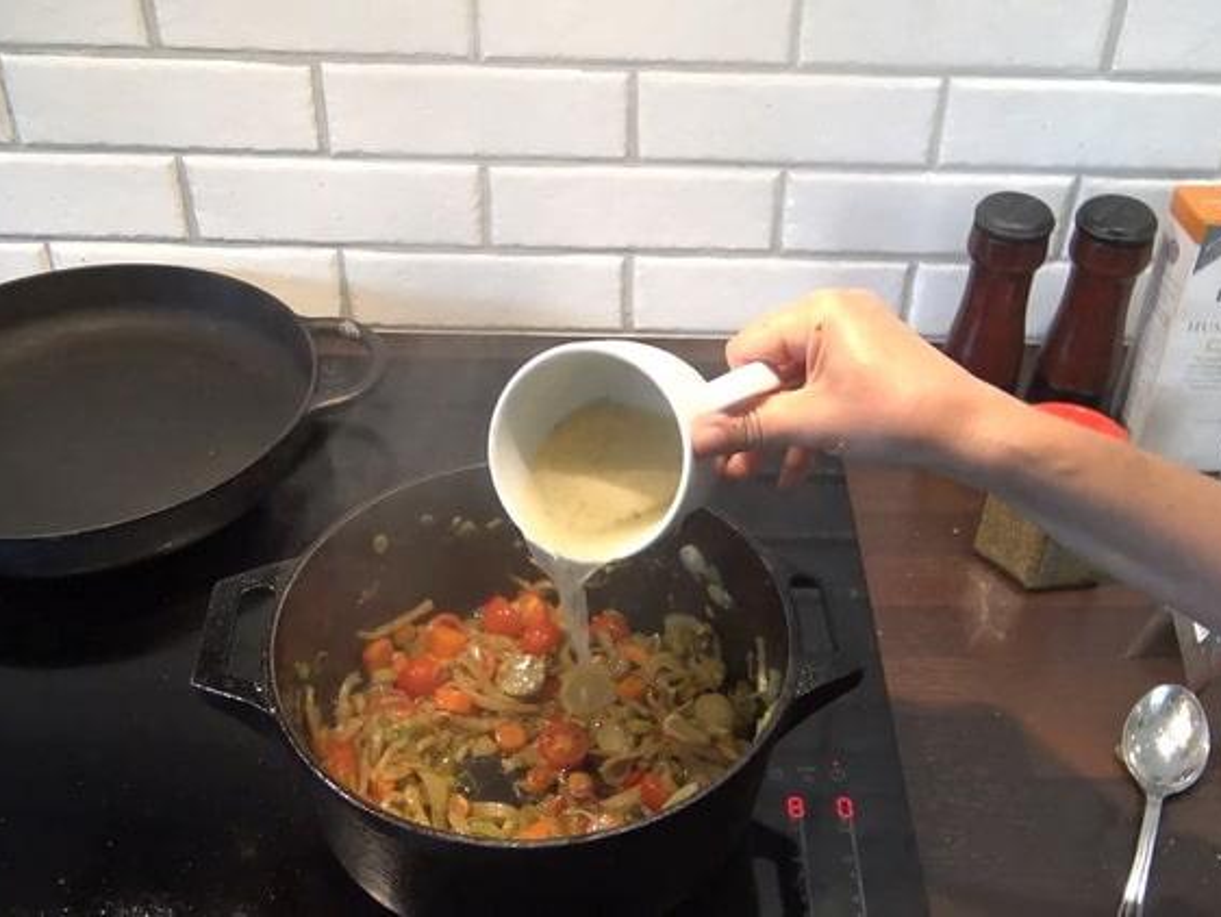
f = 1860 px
Width across the white measuring cup, please.
(A) 0.185 metres (B) 0.393 metres (C) 0.833 metres (D) 0.087 metres
D
How long is the red bottle cap from one end to the other?
(A) 0.022 metres (B) 0.046 metres (C) 0.094 metres
B
Could you estimate how far the red bottle cap is from the camera?
(A) 2.966 metres (B) 5.494 metres (C) 0.864 metres (D) 1.601 metres
C
